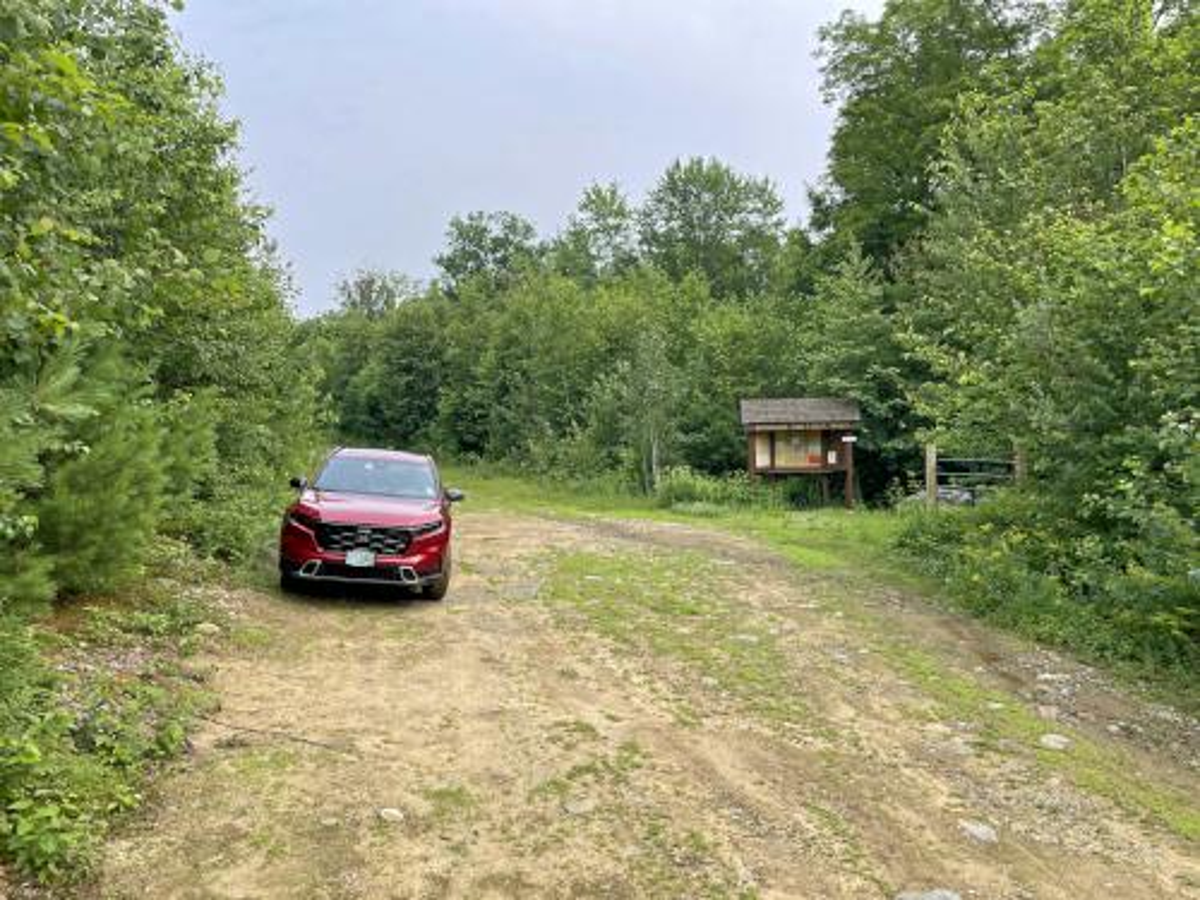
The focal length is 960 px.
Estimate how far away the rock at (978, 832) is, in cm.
501.4
